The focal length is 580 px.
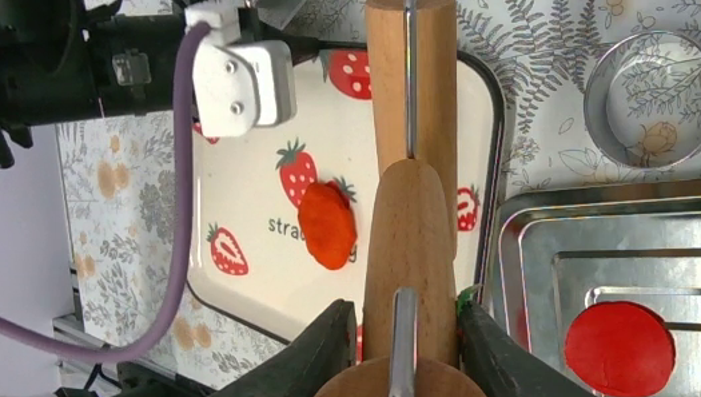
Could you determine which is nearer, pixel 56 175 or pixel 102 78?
pixel 102 78

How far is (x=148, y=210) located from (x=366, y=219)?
0.334 metres

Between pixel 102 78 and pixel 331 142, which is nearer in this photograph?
pixel 102 78

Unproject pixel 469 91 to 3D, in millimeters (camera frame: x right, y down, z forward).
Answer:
(82, -72, 392)

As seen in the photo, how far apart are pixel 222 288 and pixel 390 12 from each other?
0.475m

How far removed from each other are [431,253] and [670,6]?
0.252m

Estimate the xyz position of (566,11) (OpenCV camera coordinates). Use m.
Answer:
(0.130, -0.112, 0.343)

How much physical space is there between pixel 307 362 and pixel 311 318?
0.437m

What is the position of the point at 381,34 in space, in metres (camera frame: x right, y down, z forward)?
(0.010, -0.052, 0.188)

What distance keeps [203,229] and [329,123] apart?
21.3cm

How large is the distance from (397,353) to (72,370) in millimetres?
956

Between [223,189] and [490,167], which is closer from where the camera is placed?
[490,167]

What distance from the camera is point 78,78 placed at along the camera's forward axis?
33.6 centimetres

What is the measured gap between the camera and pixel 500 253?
0.380m

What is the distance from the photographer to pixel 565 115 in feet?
1.146

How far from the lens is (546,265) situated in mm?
367

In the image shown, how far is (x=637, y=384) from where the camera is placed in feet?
1.071

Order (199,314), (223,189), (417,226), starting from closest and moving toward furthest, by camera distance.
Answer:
(417,226), (223,189), (199,314)

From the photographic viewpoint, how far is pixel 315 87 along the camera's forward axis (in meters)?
0.488

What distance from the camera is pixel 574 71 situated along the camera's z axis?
0.343m

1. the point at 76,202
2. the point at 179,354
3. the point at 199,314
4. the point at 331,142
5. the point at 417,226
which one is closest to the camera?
the point at 417,226

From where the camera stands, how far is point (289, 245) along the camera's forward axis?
0.533 m

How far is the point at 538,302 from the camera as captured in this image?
0.374 m
